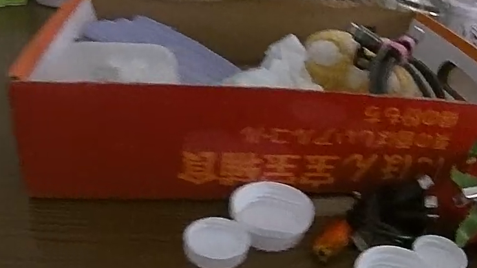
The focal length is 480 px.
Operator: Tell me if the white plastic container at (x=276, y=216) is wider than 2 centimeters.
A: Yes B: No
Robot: A
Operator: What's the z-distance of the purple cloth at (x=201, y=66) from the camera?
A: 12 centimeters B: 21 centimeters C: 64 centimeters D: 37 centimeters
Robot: D
